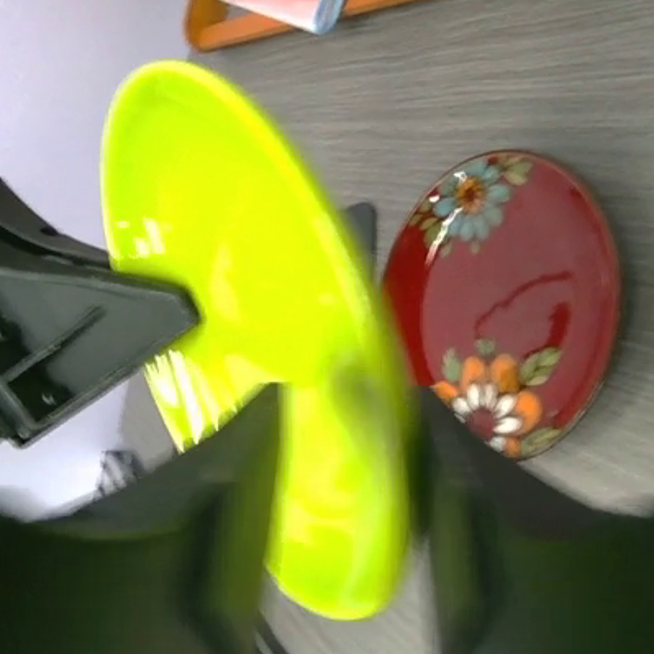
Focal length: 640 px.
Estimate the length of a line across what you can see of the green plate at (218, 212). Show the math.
Physical span ≈ 13.9 cm
Opposite edges: (152, 64), (376, 610)
Span in pixels = √((376 − 152)² + (610 − 64)²) = 590 px
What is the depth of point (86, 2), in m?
0.675
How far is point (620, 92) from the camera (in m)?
0.295
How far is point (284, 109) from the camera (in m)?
0.541
